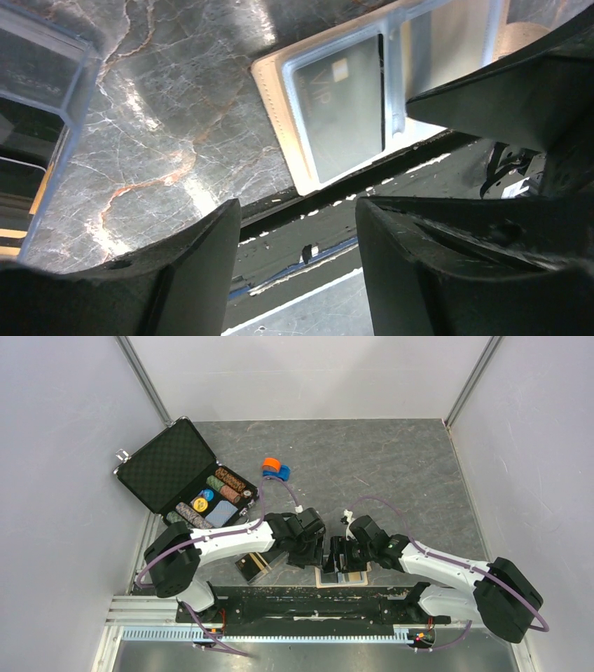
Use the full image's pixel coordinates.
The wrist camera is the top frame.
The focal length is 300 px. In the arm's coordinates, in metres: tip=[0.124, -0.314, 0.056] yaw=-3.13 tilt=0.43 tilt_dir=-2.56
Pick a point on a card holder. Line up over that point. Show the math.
Card holder: at (280, 112)
Where the gripper would land: (267, 150)
Gap right in the picture: about 0.008 m
Gap up in the picture: about 0.026 m
Picture right, in the arm's axes = (cos(yaw), sin(yaw)) = (cos(-3.13), sin(-3.13)) = (-1.000, -0.012)
Picture up, in the arm's axes = (-sin(yaw), cos(yaw)) = (0.012, -1.000)
Move = gap right * picture right + gap up * picture up = 0.008 * (-1.000, -0.012) + 0.026 * (0.012, -1.000) = (-0.008, -0.026) m
New position = tip + move = (0.124, -0.314) + (-0.008, -0.026) = (0.116, -0.340) m
Distance to move = sqrt((-0.008)^2 + (-0.026)^2) = 0.027 m
Lined up before moving (within 0.02 m)? 0.027 >= 0.02, so no
